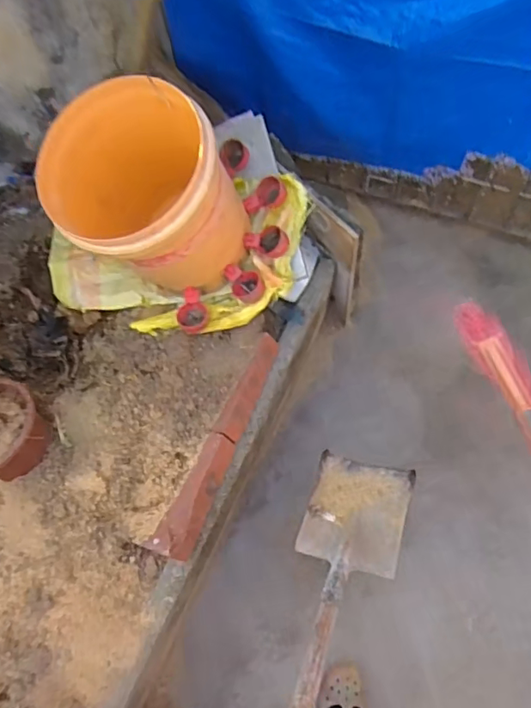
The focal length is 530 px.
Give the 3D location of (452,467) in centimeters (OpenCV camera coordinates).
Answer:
(45.5, 27.6, 129.8)

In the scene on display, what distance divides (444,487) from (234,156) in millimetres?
905

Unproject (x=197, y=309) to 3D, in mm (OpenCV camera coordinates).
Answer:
(-142, -93, 1114)

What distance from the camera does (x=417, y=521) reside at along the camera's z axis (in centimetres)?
123.7

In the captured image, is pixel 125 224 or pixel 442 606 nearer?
pixel 125 224

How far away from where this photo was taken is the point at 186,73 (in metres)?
1.429

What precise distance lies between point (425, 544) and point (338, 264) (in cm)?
67.4

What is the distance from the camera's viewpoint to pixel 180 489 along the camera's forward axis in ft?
3.279

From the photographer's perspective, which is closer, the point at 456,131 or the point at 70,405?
the point at 70,405

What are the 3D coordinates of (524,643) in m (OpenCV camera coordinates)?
(0.554, 0.617, 1.141)

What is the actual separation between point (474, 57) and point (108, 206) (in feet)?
2.684

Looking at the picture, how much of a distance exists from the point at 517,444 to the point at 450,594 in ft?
1.255

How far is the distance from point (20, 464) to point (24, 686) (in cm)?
36.8

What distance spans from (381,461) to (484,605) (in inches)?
14.82

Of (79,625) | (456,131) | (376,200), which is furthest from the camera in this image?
(376,200)

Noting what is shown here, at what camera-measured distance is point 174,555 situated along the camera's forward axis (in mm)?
946

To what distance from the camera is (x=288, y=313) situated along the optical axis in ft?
3.942

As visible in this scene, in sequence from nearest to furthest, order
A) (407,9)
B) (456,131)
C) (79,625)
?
(79,625) < (407,9) < (456,131)

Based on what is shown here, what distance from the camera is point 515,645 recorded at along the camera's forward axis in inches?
44.99

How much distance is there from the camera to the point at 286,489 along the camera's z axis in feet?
4.270

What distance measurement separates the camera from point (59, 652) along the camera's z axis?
3.025 ft

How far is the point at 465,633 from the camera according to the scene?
1149 mm

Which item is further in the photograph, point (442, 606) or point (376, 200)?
point (376, 200)
